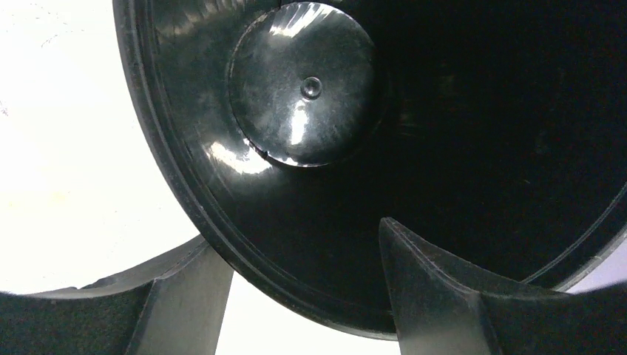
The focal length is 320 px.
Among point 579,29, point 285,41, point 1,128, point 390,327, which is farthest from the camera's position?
point 1,128

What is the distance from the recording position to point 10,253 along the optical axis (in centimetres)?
31.3

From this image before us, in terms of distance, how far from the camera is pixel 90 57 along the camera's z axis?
312mm

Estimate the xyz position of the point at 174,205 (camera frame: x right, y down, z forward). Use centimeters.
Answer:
(-15.5, 2.8, 34.9)

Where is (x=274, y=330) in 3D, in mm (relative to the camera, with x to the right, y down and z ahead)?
(-51, 187, 396)

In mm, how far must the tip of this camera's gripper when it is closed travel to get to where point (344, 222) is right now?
51

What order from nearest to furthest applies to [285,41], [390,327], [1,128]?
[390,327] < [285,41] < [1,128]

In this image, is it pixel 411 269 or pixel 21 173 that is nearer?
pixel 411 269

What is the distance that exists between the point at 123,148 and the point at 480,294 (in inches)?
14.13

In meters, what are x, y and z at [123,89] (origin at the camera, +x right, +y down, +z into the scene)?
(-0.197, -0.094, 0.323)

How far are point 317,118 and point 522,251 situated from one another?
0.147 metres

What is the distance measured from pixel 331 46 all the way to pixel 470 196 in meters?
0.135

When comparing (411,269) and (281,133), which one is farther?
(281,133)

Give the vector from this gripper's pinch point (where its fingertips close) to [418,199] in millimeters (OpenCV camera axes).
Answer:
(70, -7, 57)

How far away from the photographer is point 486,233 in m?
0.178

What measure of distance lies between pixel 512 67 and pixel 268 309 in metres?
0.351

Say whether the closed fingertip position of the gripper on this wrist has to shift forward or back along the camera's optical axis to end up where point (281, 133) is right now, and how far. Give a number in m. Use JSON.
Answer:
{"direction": "forward", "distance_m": 0.069}

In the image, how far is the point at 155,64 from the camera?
9.7 centimetres

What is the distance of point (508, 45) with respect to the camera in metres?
0.182

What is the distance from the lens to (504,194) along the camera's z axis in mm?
184

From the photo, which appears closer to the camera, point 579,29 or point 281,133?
point 579,29

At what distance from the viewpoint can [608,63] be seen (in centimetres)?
15.1

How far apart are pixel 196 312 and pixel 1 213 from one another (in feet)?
1.125

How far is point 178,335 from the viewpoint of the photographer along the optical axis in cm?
8.4

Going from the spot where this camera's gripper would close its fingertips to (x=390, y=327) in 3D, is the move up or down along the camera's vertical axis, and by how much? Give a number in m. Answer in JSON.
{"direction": "down", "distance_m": 0.042}

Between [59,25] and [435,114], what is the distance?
1.168ft

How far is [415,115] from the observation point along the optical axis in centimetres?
22.5
